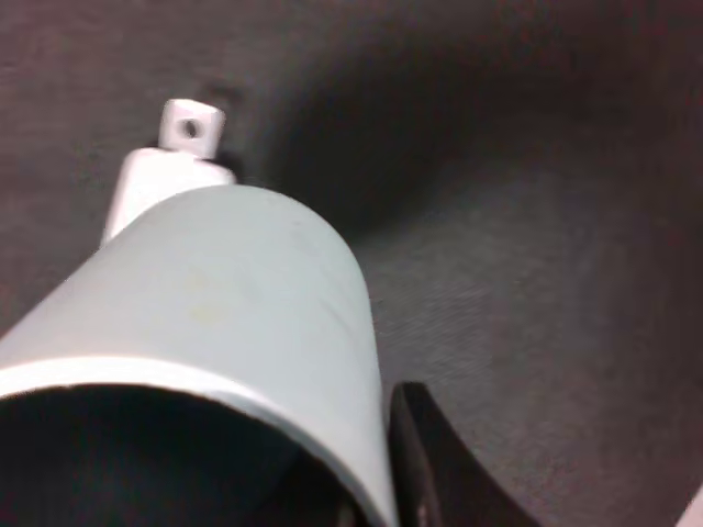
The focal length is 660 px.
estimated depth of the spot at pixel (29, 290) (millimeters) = 243
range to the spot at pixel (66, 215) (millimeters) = 240
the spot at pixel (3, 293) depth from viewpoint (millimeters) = 242
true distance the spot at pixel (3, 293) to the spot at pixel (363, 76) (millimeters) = 152
